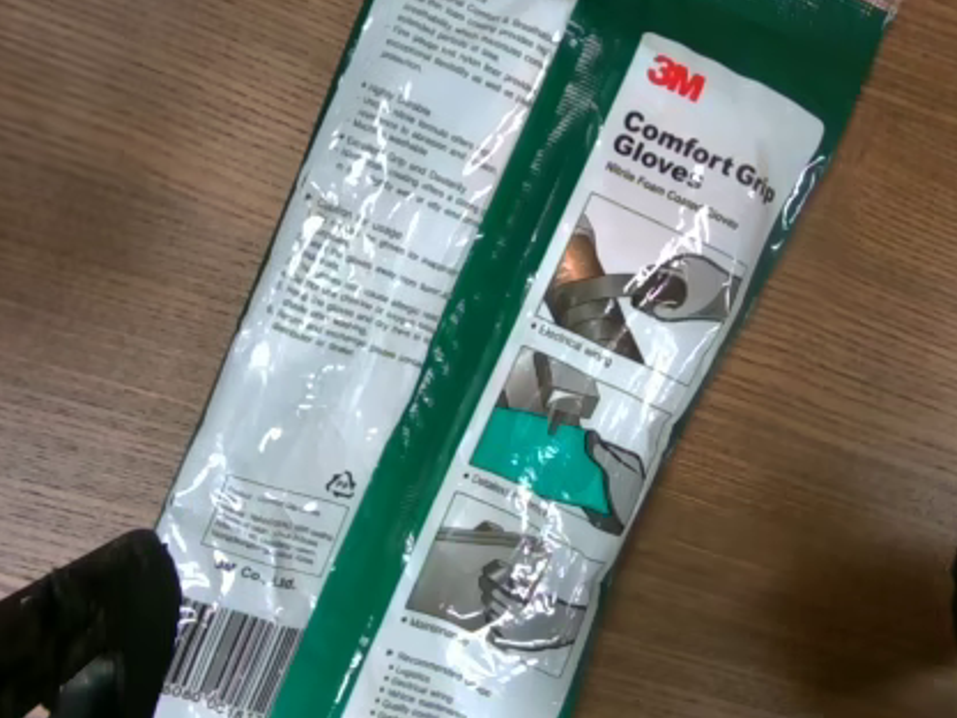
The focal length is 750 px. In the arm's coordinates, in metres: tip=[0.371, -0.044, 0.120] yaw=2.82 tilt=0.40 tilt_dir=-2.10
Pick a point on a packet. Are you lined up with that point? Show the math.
Packet: pixel (603, 67)
Spot straight below the gripper: (530, 396)
Offset right in the picture ≈ 0.020 m
Offset up in the picture ≈ 0.092 m
Picture right, in the arm's axes = (cos(yaw), sin(yaw)) = (cos(2.82), sin(2.82)) = (-0.949, 0.316)
Picture up, in the arm's axes = (-sin(yaw), cos(yaw)) = (-0.316, -0.949)
Move = offset right × picture right + offset up × picture up = 0.020 × (-0.949, 0.316) + 0.092 × (-0.316, -0.949) = (-0.048, -0.081) m
New position = tip + move = (0.371, -0.044) + (-0.048, -0.081) = (0.323, -0.125) m
Distance to move = √((-0.048)² + (-0.081)²) = 0.094 m
Lined up (within 0.02 m)? 0.094 ≥ 0.02, so no
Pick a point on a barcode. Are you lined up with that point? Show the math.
Barcode: pixel (235, 650)
Spot straight below the gripper: (530, 396)
Offset right in the picture ≈ -0.084 m
Offset up in the picture ≈ -0.073 m
Picture right, in the arm's axes = (cos(yaw), sin(yaw)) = (cos(2.82), sin(2.82)) = (-0.949, 0.316)
Picture up, in the arm's axes = (-sin(yaw), cos(yaw)) = (-0.316, -0.949)
Move = offset right × picture right + offset up × picture up = -0.084 × (-0.949, 0.316) + (-0.073) × (-0.316, -0.949) = (0.103, 0.043) m
New position = tip + move = (0.371, -0.044) + (0.103, 0.043) = (0.474, -0.001) m
Distance to move = √(0.103² + 0.043²) = 0.112 m
Lined up (within 0.02 m)? 0.112 ≥ 0.02, so no
